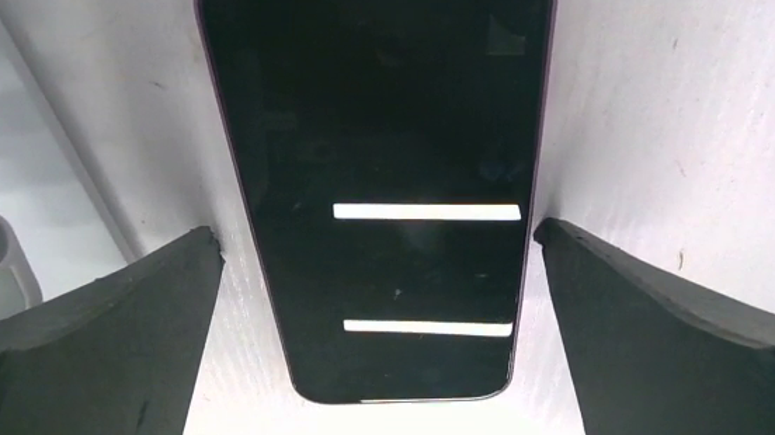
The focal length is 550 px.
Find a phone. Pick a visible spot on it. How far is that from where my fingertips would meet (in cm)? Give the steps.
Where the fingertips would meet: at (381, 232), depth ≈ 14.9 cm
Phone: at (376, 61), depth ≈ 11.1 cm
Ahead = object depth - fingertip depth = 11.1 - 14.9 = -3.8 cm
Right of the fingertips ≈ -0.1 cm
Down from the fingertips ≈ -3.9 cm
Distance = √(ahead² + right² + down²) = √((-3.8)² + (-0.1)² + (-3.9)²) = 5.4 cm
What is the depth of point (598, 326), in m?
0.109
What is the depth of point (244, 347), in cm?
17.6
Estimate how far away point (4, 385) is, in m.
0.065
